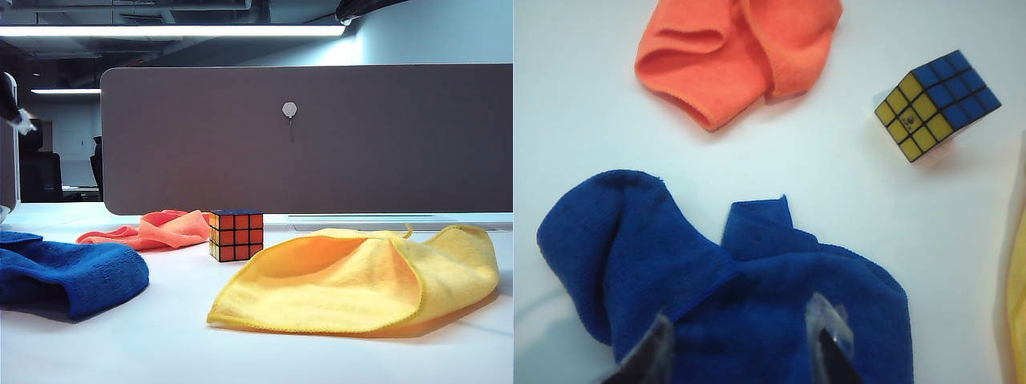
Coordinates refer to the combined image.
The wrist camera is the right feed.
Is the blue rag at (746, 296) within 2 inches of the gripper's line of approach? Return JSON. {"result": false}
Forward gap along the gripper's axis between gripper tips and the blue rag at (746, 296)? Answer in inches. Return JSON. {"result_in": 3.9}
